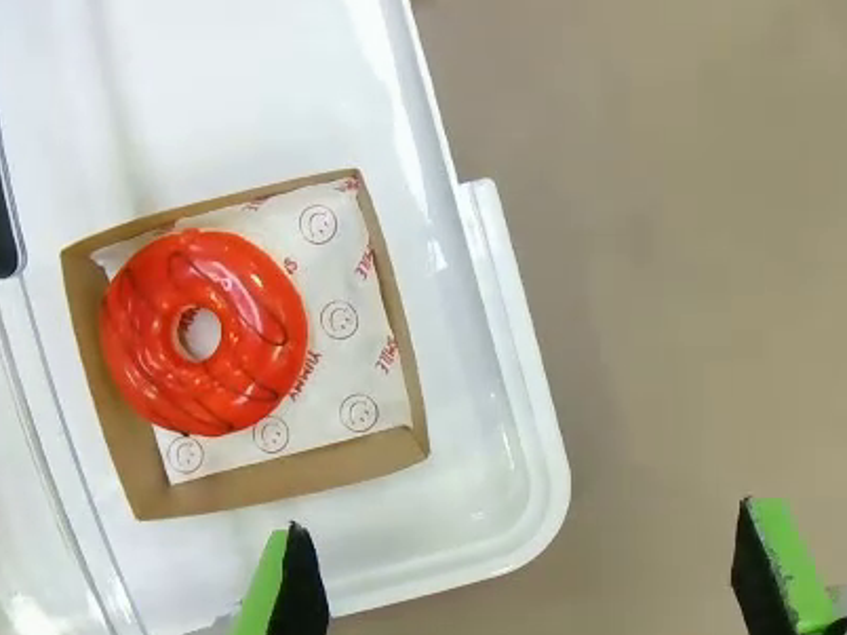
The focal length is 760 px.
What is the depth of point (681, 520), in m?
0.38
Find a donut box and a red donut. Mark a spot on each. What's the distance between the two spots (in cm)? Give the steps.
Donut box: at (159, 494), depth: about 33.7 cm
Red donut: at (188, 273), depth: about 31.0 cm
Offset in the image plane: about 10.7 cm
Depth offset = 33.7 - 31.0 = 2.7 cm
Distance = sqrt(offset in the image plane^2 + depth offset^2) = sqrt(10.7^2 + 2.7^2) = 11.0 cm
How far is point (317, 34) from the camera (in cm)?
33.7
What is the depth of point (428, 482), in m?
0.36
